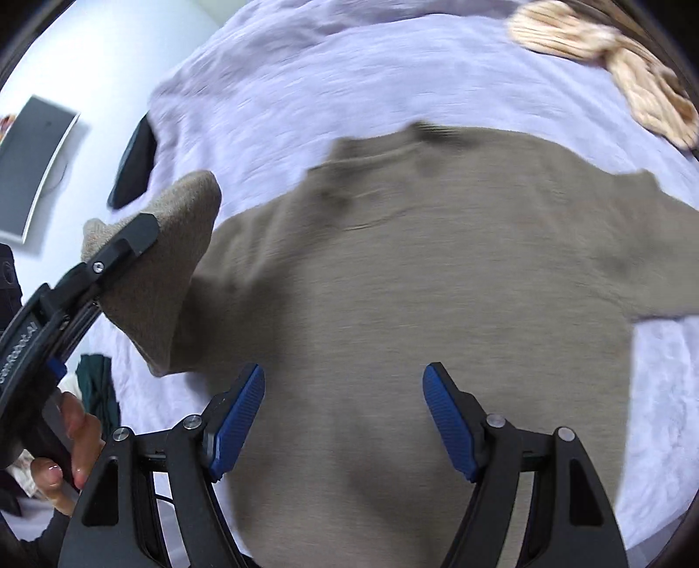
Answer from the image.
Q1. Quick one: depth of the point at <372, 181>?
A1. About 0.209 meters.

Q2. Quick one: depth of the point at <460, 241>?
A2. About 0.178 meters.

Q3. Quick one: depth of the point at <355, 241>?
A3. About 0.209 meters.

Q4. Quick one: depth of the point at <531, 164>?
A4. About 0.160 meters.

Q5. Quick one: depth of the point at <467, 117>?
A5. About 0.195 meters.

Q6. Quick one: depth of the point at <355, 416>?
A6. About 0.192 meters.

